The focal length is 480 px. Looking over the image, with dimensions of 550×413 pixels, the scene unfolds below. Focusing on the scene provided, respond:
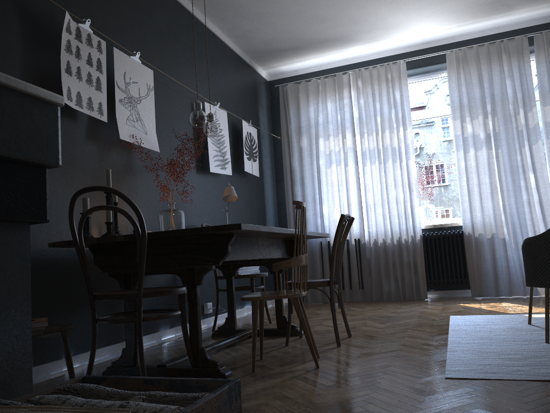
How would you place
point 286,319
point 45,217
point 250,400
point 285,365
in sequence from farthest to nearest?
point 286,319 > point 285,365 > point 250,400 > point 45,217

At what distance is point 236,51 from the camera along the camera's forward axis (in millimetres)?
5446

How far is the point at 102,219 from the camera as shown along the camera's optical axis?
311cm

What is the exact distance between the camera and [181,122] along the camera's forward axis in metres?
4.17

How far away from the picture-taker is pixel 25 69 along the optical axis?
8.69 feet

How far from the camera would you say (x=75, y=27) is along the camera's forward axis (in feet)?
9.56

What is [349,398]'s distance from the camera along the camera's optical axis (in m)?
1.83

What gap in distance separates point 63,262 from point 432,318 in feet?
9.09

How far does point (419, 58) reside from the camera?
5536mm

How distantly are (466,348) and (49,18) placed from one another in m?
3.06

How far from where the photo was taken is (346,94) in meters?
5.85

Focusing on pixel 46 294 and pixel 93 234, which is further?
pixel 93 234

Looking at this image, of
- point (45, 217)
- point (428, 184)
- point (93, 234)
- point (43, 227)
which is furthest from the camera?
point (428, 184)

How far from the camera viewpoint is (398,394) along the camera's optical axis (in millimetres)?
1846

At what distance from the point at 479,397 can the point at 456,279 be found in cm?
377

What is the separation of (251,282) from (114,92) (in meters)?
1.79

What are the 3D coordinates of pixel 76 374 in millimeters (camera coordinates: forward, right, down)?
(2631, -1096, 882)

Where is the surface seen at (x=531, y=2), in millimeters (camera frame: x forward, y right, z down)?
(4900, 2639, -2170)

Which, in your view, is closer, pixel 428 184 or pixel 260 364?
pixel 260 364

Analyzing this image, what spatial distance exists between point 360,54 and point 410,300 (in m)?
3.02

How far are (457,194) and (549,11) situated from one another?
85.2 inches

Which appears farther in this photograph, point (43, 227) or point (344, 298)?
point (344, 298)

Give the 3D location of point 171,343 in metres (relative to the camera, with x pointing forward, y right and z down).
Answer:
(3.45, -0.75, 0.94)
